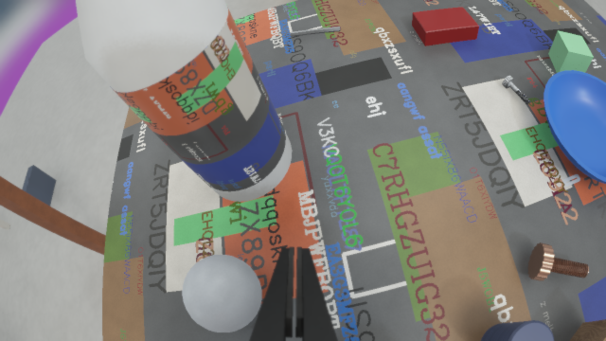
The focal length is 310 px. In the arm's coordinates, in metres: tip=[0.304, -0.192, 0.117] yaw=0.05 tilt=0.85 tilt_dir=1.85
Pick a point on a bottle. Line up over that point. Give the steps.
Bottle: at (190, 87)
Going straight down, the gripper lands at: (322, 280)
Error right in the picture: about -0.032 m
Error up in the picture: about 0.054 m
Picture right, in the arm's axes = (cos(yaw), sin(yaw)) = (cos(0.05), sin(0.05)) = (0.999, 0.050)
Picture up, in the arm's axes = (-sin(yaw), cos(yaw)) = (-0.050, 0.999)
Move = error right * picture right + error up * picture up = -0.032 * (0.999, 0.050) + 0.054 * (-0.050, 0.999) = (-0.035, 0.052) m
Target = tip + move = (0.304, -0.192) + (-0.035, 0.052) = (0.269, -0.140) m
Distance to move = sqrt((-0.035)^2 + 0.052^2) = 0.063 m
Lined up to begin with (within 0.02 m)? 0.063 >= 0.02, so no
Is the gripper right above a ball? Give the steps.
Ball: at (222, 293)
Going straight down, the gripper lands at: (322, 280)
Error right in the picture: about -0.038 m
Error up in the picture: about -0.011 m
Picture right, in the arm's axes = (cos(yaw), sin(yaw)) = (cos(0.05), sin(0.05)) = (0.999, 0.050)
Picture up, in the arm's axes = (-sin(yaw), cos(yaw)) = (-0.050, 0.999)
Move = error right * picture right + error up * picture up = -0.038 * (0.999, 0.050) + (-0.011) * (-0.050, 0.999) = (-0.037, -0.013) m
Target = tip + move = (0.304, -0.192) + (-0.037, -0.013) = (0.267, -0.205) m
Distance to move = sqrt((-0.037)^2 + (-0.013)^2) = 0.039 m
Lined up (within 0.02 m)? 0.039 >= 0.02, so no
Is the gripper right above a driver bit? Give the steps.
Driver bit: at (315, 31)
Going straight down, the gripper lands at: (322, 280)
Error right in the picture: about -0.001 m
Error up in the picture: about 0.201 m
Picture right, in the arm's axes = (cos(yaw), sin(yaw)) = (cos(0.05), sin(0.05)) = (0.999, 0.050)
Picture up, in the arm's axes = (-sin(yaw), cos(yaw)) = (-0.050, 0.999)
Move = error right * picture right + error up * picture up = -0.001 * (0.999, 0.050) + 0.201 * (-0.050, 0.999) = (-0.011, 0.201) m
Target = tip + move = (0.304, -0.192) + (-0.011, 0.201) = (0.293, 0.009) m
Distance to move = sqrt((-0.011)^2 + 0.201^2) = 0.201 m
Lined up (within 0.02 m)? 0.201 >= 0.02, so no
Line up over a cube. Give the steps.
Cube: at (570, 53)
Going straight down, the gripper lands at: (322, 280)
Error right in the picture: about 0.199 m
Error up in the picture: about 0.130 m
Picture right, in the arm's axes = (cos(yaw), sin(yaw)) = (cos(0.05), sin(0.05)) = (0.999, 0.050)
Picture up, in the arm's axes = (-sin(yaw), cos(yaw)) = (-0.050, 0.999)
Move = error right * picture right + error up * picture up = 0.199 * (0.999, 0.050) + 0.130 * (-0.050, 0.999) = (0.192, 0.140) m
Target = tip + move = (0.304, -0.192) + (0.192, 0.140) = (0.496, -0.052) m
Distance to move = sqrt(0.192^2 + 0.140^2) = 0.238 m
Lined up to begin with (within 0.02 m)? 0.238 >= 0.02, so no
